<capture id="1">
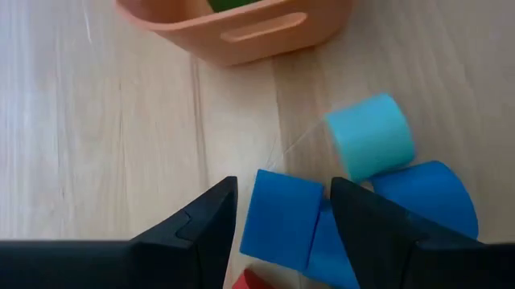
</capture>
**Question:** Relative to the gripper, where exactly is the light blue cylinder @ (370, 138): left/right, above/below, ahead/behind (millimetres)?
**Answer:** right: 38, up: 20, forward: 12

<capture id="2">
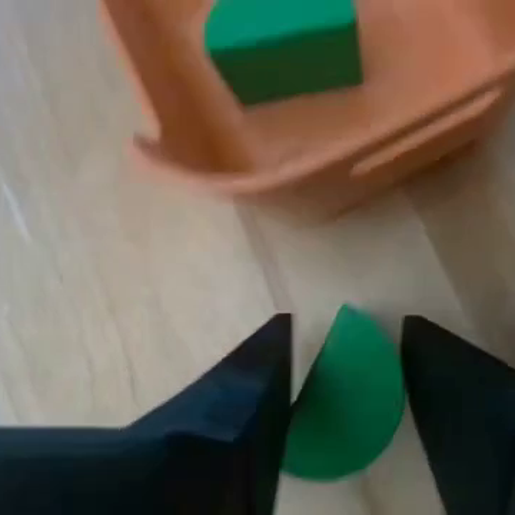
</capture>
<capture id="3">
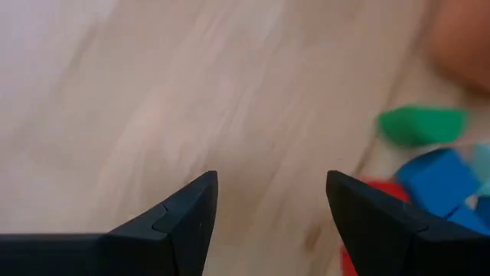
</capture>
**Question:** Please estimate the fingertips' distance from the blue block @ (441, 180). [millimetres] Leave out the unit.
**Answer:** 115

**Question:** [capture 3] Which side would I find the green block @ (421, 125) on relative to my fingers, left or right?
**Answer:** right

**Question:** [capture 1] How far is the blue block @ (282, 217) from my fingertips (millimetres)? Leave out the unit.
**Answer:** 11

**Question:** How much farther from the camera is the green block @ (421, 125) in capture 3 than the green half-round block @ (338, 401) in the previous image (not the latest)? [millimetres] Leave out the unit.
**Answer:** 47

